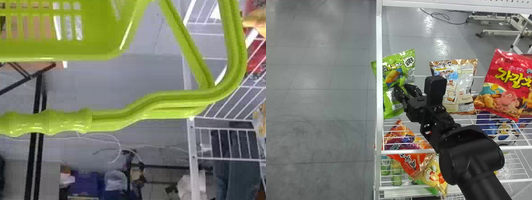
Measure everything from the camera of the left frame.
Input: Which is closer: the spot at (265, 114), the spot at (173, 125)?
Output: the spot at (265, 114)
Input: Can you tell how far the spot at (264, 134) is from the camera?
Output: 81.4cm
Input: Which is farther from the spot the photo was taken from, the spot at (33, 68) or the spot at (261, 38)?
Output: the spot at (33, 68)
